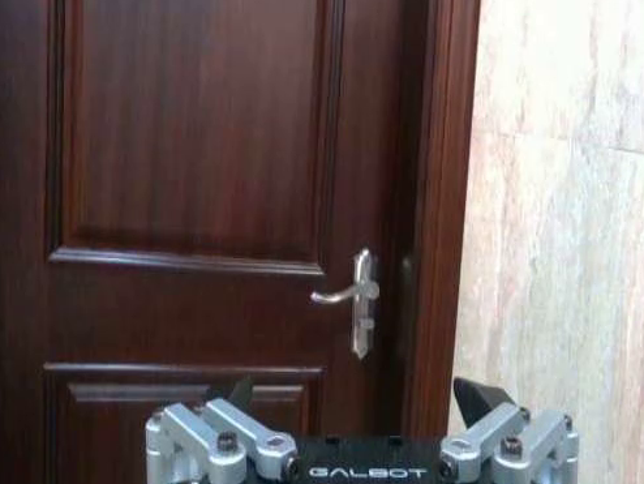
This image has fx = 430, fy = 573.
Q: From the camera, how far is the spot at x=162, y=56? (Unit: cm)
A: 73.4
Q: From the camera, how far is the spot at x=271, y=354? (Unit: cm)
A: 79.1
Q: From the camera, how far is the spot at x=376, y=389? (Unit: cm)
A: 82.5
Q: From the camera, how far is the spot at x=147, y=249? (Unit: cm)
A: 74.6
Q: From the camera, how far is the spot at x=150, y=168? (Unit: cm)
A: 74.0
Q: From the camera, how far is the spot at x=209, y=433? (Unit: cm)
A: 14.8
Q: Tell me how far into the scene the spot at x=41, y=463 sits, measured from the camera. (Unit: cm)
A: 73.7
Q: Please compute the straight-line distance between the spot at x=150, y=168 and the spot at x=271, y=354. (Unit: cm)
A: 32.5
